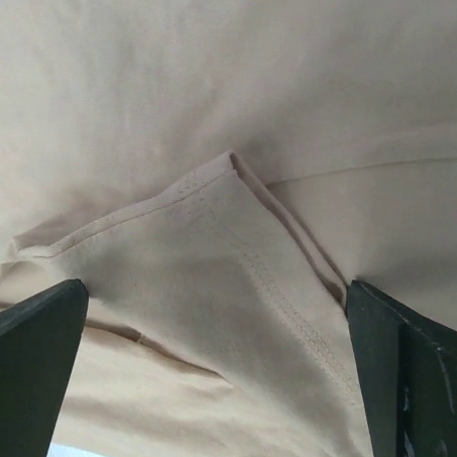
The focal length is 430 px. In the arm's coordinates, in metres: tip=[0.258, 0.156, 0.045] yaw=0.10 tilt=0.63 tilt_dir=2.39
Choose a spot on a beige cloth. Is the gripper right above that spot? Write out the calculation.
Beige cloth: pixel (441, 125)
Spot straight below the gripper: (228, 274)
Error right in the image ≈ 0.062 m
Error up in the image ≈ 0.056 m
Image right, in the arm's axes = (cos(yaw), sin(yaw)) = (cos(0.10), sin(0.10)) = (0.995, 0.100)
Image up, in the arm's axes = (-sin(yaw), cos(yaw)) = (-0.100, 0.995)
Move = error right · image right + error up · image up = 0.062 · (0.995, 0.100) + 0.056 · (-0.100, 0.995) = (0.056, 0.062) m
Goal = tip + move = (0.258, 0.156) + (0.056, 0.062) = (0.314, 0.218) m
Distance to move = √(0.056² + 0.062²) = 0.084 m
Lined up (within 0.02 m)? 0.084 ≥ 0.02, so no
